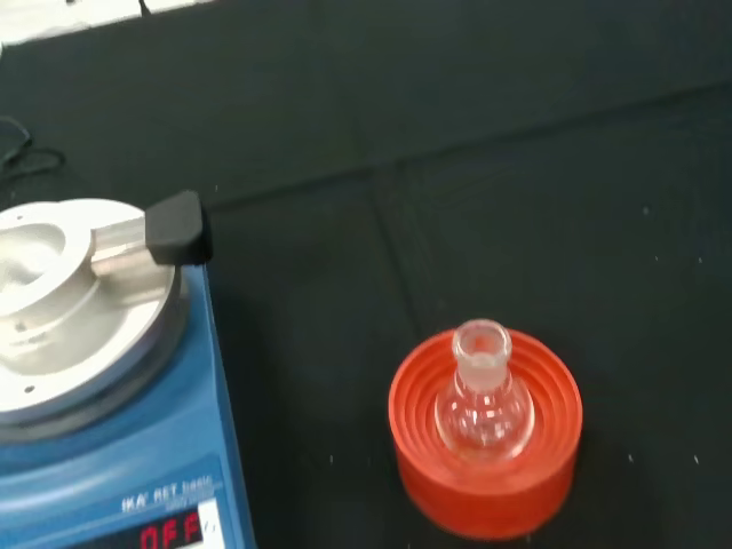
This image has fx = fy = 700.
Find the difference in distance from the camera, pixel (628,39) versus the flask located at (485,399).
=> Roughly 30.4 cm.
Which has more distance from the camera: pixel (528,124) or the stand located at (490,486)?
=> Pixel (528,124).
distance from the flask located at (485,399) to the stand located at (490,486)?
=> Roughly 3.9 cm.
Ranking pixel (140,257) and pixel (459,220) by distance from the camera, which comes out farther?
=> Pixel (459,220).
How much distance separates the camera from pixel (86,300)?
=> Roughly 35.3 cm.
